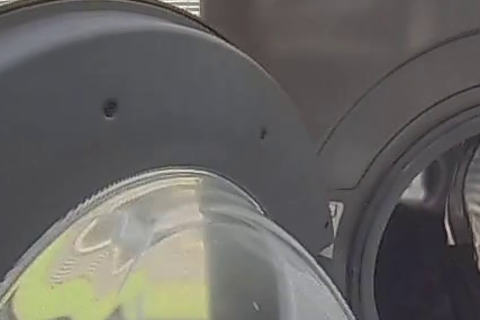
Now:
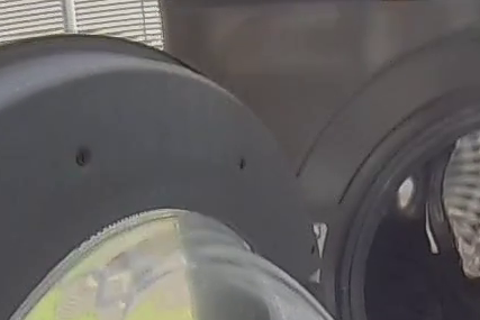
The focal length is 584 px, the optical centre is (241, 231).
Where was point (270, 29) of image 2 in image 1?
[305, 8]
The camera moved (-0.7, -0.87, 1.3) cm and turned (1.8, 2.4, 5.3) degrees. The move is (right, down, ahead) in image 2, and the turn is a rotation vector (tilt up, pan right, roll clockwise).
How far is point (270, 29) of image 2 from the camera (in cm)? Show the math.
Same point in image 1: (305, 8)
Lens distortion: too large to triangulate
Depth by eye: about 43.9 cm
